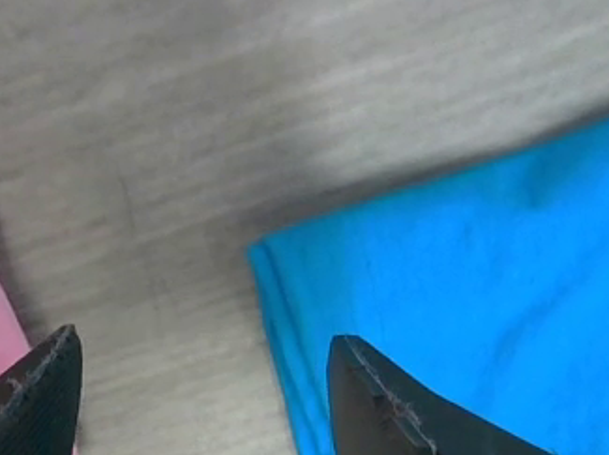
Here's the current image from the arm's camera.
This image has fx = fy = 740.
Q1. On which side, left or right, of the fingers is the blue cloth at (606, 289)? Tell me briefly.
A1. It's right for the blue cloth at (606, 289).

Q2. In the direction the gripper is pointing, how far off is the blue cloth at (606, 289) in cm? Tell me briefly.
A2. 3.0 cm more.

